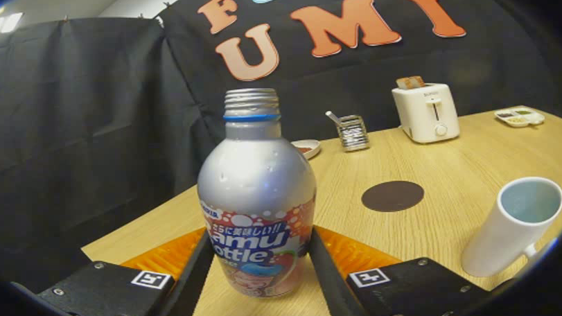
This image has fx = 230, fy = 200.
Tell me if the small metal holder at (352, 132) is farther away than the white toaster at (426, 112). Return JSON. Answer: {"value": true}
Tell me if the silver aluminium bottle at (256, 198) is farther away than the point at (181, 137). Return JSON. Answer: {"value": false}
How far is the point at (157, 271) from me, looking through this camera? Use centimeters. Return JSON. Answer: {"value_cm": 8.1}
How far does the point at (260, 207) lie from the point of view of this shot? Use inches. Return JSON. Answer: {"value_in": 4.0}
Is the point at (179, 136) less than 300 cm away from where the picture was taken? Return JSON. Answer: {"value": true}
